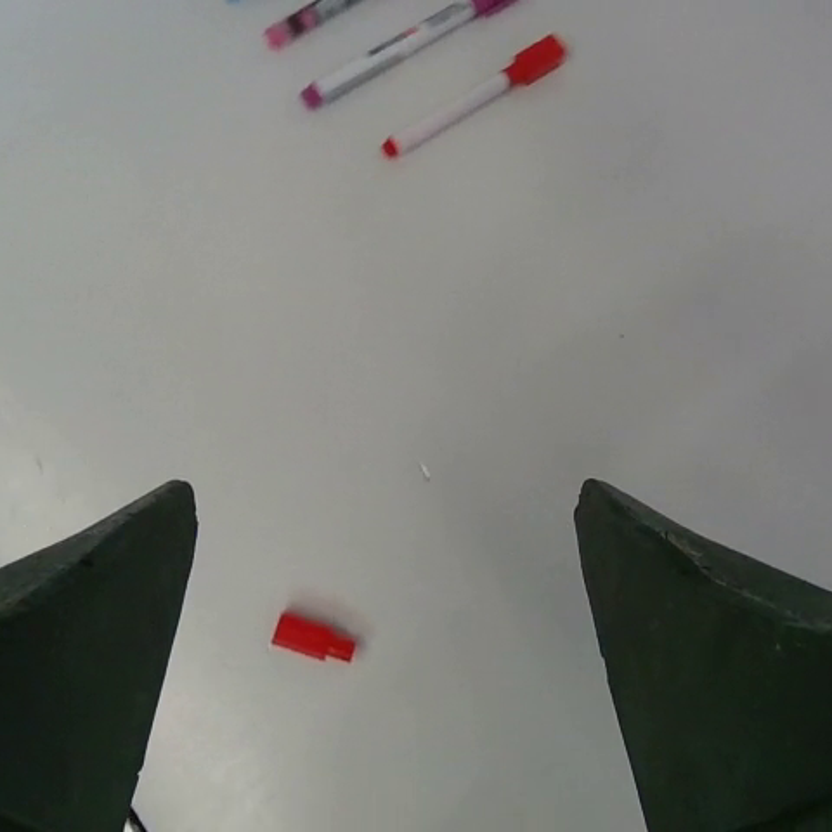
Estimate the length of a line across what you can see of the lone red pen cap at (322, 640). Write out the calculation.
Real span ≈ 3.4 cm
Edge pixels: (275, 626), (355, 651)
Span in the image = √((355 − 275)² + (651 − 626)²) = 84 px
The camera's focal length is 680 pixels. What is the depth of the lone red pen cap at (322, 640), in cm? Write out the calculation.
Depth = focal length × real span / span in the image = 680 × 3.4 / 84 = 27.5 cm
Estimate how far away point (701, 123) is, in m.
0.344
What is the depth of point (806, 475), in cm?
31.0
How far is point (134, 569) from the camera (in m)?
0.114
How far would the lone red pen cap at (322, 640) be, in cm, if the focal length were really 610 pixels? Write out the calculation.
Depth = focal length × real span / span in the image = 610 × 3.4 / 84 = 24.7 cm
